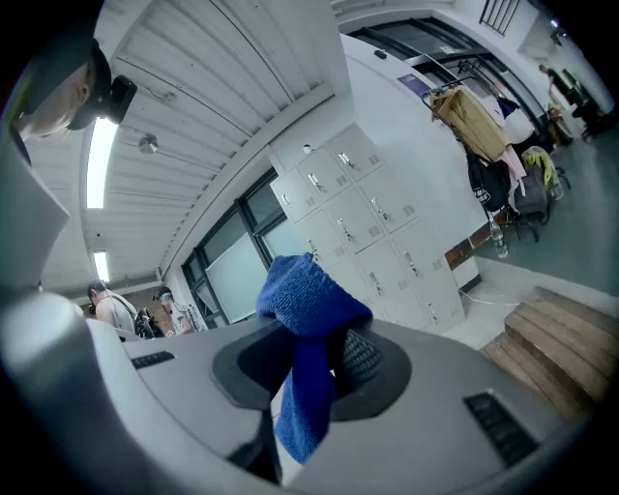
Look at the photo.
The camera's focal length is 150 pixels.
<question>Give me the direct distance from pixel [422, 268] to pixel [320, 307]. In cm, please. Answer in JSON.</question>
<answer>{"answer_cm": 116.2}</answer>
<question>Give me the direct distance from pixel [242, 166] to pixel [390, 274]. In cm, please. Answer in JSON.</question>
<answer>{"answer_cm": 230.6}</answer>
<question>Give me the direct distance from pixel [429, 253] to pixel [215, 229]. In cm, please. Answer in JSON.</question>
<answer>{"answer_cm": 339.9}</answer>
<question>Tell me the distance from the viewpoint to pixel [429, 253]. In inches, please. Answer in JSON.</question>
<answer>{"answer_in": 34.5}</answer>
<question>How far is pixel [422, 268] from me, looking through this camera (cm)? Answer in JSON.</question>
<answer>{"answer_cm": 90.1}</answer>
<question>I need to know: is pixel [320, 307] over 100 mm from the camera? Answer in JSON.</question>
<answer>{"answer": false}</answer>
